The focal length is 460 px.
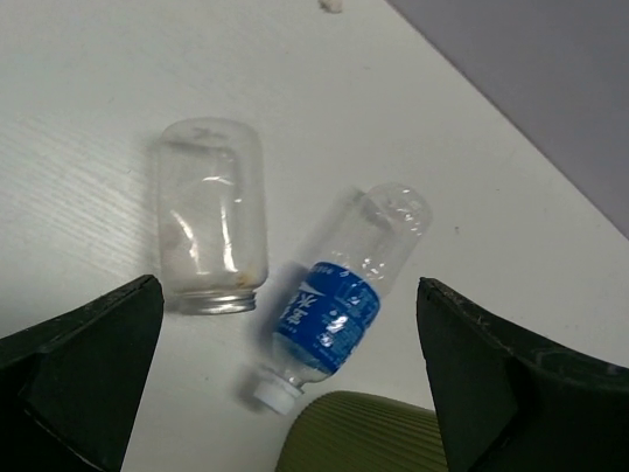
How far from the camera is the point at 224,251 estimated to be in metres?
0.31

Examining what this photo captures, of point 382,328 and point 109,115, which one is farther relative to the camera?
point 382,328

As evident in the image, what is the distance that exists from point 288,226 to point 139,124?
143 millimetres

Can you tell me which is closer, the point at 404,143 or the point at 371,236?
the point at 371,236

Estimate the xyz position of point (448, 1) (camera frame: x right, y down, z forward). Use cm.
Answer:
(13.2, -23.0, 44.9)

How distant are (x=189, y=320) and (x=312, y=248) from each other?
0.12 meters

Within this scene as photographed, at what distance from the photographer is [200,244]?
0.32 meters

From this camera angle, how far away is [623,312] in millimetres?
693

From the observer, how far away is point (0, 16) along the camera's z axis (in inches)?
11.30

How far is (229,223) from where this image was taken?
1.077 feet

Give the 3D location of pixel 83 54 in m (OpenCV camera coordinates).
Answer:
(-0.161, -0.126, 0.312)

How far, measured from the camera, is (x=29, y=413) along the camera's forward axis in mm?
78

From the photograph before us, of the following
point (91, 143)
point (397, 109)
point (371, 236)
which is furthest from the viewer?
point (397, 109)

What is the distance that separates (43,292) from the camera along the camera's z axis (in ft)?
0.95

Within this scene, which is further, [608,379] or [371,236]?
[371,236]

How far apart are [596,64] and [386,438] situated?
1.345 ft

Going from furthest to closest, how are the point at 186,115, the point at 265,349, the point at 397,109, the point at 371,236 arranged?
1. the point at 397,109
2. the point at 371,236
3. the point at 265,349
4. the point at 186,115

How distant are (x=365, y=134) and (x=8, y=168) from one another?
0.30m

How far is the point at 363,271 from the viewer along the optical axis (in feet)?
1.40

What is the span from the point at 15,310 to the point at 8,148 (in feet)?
0.34

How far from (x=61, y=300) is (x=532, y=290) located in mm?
518

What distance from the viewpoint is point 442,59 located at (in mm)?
511

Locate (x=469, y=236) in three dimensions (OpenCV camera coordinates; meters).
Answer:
(0.173, 0.001, 0.516)
